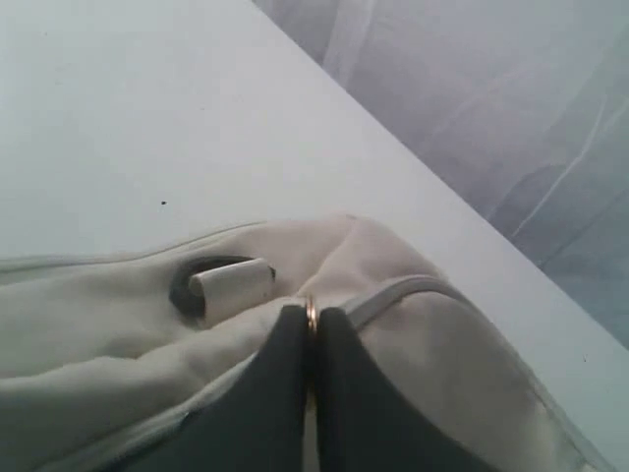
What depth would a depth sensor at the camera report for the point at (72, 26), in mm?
About 564 mm from the camera.
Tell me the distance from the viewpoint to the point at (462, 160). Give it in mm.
Looks like 607 mm.
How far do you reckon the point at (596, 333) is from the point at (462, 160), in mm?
Approximately 251 mm.
